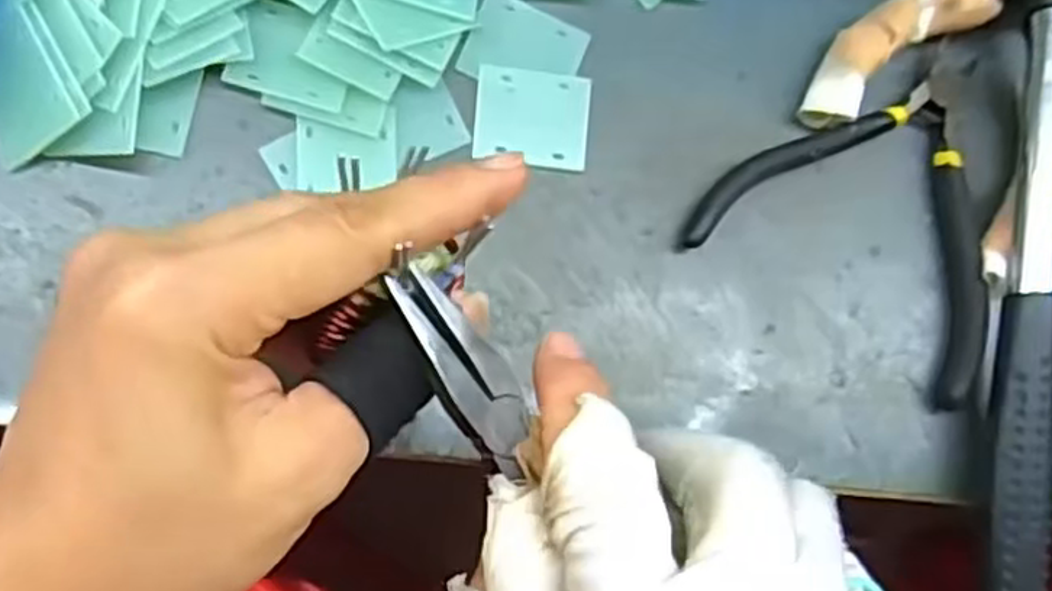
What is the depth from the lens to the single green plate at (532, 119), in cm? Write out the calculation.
Edge pixels: (474, 112), (589, 125)
Physical size across the view: about 3.5 cm
Size in pixels = sqrt((589 - 474)^2 + (125 - 112)^2) = 116 px
Focal length: about 960 px
Depth = focal length * physical size / size in pixels = 960 * 3.5 / 116 = 29.0 cm
